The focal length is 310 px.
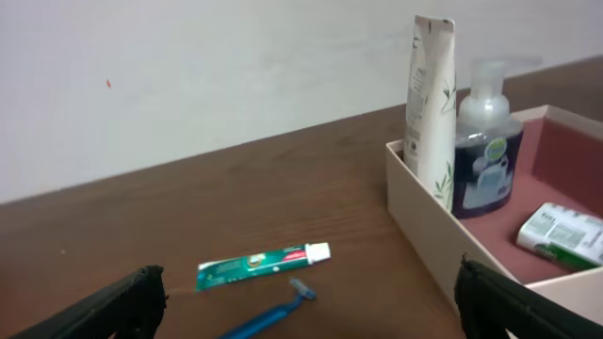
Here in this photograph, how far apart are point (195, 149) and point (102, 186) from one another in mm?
179

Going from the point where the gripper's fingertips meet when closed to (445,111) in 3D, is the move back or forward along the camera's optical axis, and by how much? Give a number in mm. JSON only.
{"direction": "forward", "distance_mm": 146}

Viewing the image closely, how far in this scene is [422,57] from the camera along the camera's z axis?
0.247 meters

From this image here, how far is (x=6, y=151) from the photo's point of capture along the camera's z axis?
531 millimetres

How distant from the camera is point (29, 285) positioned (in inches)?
14.43

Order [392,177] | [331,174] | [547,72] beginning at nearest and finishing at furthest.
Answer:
[392,177], [331,174], [547,72]

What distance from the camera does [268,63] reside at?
0.551m

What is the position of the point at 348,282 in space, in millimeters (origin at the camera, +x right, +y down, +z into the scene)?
(43, 109, 295)

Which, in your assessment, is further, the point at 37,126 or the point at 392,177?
the point at 37,126

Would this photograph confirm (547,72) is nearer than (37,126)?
No

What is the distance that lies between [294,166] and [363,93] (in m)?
0.231

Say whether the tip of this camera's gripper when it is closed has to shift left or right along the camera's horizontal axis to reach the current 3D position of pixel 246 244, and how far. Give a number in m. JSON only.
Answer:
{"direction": "left", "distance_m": 0.068}

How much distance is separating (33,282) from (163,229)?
0.157 m

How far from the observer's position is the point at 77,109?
20.57 inches

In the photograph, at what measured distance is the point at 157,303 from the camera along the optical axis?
0.299 ft

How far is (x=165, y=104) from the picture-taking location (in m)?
0.548

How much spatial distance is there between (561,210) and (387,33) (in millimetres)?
418

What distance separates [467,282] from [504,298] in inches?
0.60

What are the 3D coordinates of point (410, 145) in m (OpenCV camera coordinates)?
(0.099, -0.023, 0.283)

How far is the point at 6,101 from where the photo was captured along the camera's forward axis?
0.494m

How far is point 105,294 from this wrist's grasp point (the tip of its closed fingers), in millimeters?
52

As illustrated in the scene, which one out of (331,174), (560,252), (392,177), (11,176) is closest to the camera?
(560,252)

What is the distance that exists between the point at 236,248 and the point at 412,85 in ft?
0.851

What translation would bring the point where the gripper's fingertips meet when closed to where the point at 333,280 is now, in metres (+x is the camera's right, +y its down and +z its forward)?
(0.029, 0.074, 0.204)

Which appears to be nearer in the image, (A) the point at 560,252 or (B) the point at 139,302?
(B) the point at 139,302

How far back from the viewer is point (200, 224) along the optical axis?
41.3 centimetres

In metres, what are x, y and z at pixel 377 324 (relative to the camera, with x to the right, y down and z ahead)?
(0.061, 0.129, 0.254)
